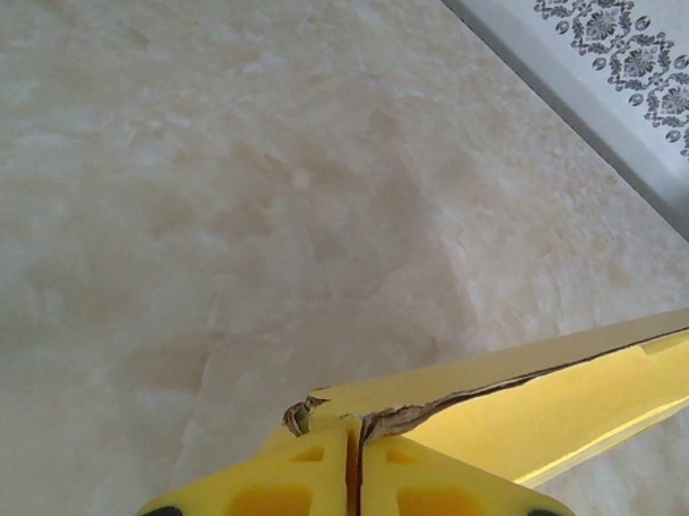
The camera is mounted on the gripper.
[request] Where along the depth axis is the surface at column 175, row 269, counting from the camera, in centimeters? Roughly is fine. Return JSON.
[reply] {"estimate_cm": 25}
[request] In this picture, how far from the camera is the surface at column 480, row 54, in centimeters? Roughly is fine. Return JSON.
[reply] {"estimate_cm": 55}
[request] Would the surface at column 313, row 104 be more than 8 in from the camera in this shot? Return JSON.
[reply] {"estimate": true}
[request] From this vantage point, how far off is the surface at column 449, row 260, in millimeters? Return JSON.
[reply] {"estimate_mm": 352}
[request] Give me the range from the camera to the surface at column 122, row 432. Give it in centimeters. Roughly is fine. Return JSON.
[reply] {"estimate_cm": 20}
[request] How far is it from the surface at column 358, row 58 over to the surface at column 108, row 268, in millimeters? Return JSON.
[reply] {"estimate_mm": 282}
